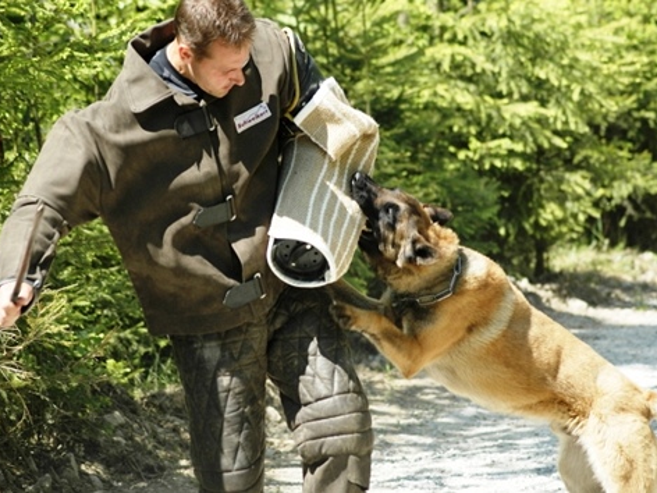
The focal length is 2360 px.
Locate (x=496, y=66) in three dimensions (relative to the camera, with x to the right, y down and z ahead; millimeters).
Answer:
(1726, -1855, 24254)

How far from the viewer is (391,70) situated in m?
19.7

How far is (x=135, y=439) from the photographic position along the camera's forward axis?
1397 cm

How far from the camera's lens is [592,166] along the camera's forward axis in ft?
92.8

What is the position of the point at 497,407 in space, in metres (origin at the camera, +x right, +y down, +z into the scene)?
(0.83, 0.79, 11.55)

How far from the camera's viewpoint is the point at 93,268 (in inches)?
525

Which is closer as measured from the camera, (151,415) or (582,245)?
(151,415)

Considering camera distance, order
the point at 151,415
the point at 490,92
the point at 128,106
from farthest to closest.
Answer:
the point at 490,92
the point at 151,415
the point at 128,106

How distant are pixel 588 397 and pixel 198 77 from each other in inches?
164

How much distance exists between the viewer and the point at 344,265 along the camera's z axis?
864 cm

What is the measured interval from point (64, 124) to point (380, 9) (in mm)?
12649

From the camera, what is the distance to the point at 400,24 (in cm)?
2375

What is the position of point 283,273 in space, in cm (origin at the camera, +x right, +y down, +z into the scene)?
(-16, 10, 832)

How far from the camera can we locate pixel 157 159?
26.0ft

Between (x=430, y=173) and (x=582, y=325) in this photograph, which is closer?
(x=430, y=173)

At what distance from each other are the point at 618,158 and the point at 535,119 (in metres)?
4.89

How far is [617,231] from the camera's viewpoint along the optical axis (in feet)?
117

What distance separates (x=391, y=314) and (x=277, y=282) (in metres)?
2.25

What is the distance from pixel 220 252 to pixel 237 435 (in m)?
0.66

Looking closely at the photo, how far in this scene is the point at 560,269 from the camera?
30244 millimetres

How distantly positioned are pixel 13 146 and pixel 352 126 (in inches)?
197

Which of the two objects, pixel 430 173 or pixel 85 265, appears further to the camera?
pixel 430 173

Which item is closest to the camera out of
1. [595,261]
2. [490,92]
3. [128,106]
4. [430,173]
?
[128,106]
